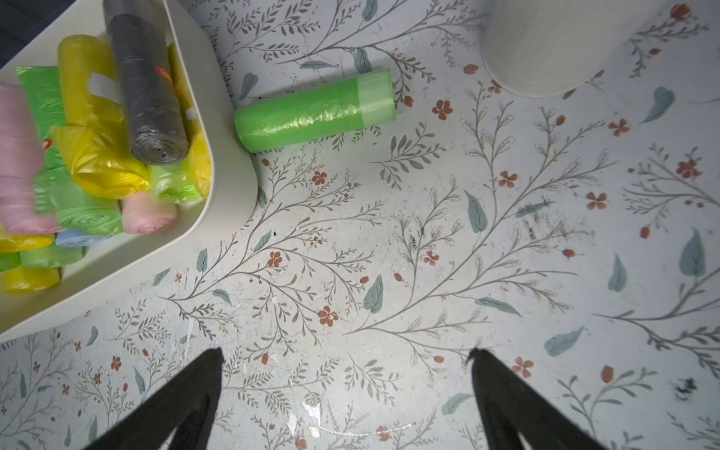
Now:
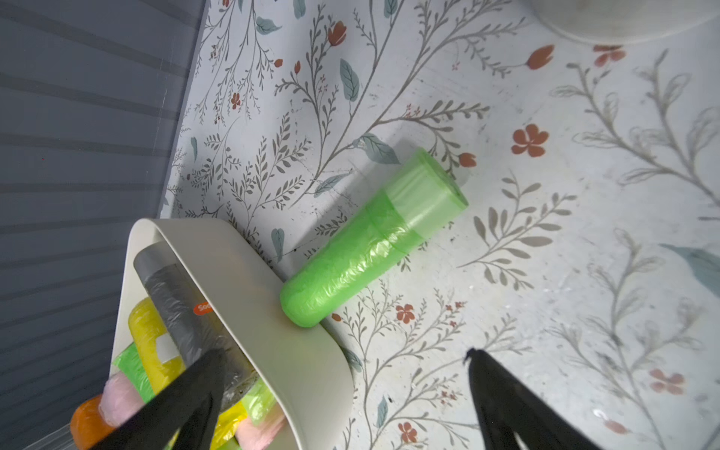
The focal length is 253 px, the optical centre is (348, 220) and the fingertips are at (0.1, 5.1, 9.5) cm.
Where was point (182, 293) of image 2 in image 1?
[148, 48]
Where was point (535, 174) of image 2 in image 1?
[435, 128]
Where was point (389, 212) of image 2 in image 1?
[353, 90]
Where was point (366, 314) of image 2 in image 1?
[291, 168]
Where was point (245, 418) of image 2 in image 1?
[145, 189]
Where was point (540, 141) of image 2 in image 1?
[447, 112]
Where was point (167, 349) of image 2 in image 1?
[102, 87]
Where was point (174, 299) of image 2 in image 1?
[141, 46]
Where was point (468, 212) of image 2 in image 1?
[392, 131]
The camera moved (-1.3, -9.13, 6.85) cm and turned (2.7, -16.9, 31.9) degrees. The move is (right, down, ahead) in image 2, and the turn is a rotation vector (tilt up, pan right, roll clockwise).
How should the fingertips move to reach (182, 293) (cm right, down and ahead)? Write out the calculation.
Match in image 1: (148, 48)
Lens distortion: small, but non-square pixels can throw off triangulation
Depth by eye ≈ 20.6 cm
Right of the camera ≈ -13.5 cm
Down from the camera ≈ 5.5 cm
Offset = (right, down, depth) - fingertips = (-13.5, 5.5, 20.6) - (0.1, 5.1, 9.5) = (-13.6, 0.4, 11.1) cm
Is that point where the fingertips would close? no
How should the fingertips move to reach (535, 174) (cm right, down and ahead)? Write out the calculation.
Match in image 1: (435, 128)
Lens distortion: small
Corrected for the turn = (435, 128) rotated by (-2.7, 16.9, -31.9) degrees = (453, 74)
Parallax in y = 74 - 174 = -100 px
Pixels from centre = 74 - 220 = -146 px
Depth = (focal length × move down - pixels from centre × move ahead) / parallax = (253 × (-9.13) - (-146) × 6.85) / (-100) = (-2309.89 - (-1000.1)) / (-100) = -1309.79 / (-100) = 13.1 cm
Right of the camera ≈ 9.7 cm
Down from the camera ≈ -2.2 cm
Offset = (right, down, depth) - fingertips = (9.7, -2.2, 13.1) - (0.1, 5.1, 9.5) = (9.6, -7.3, 3.6) cm
Is that point where the fingertips would close? no
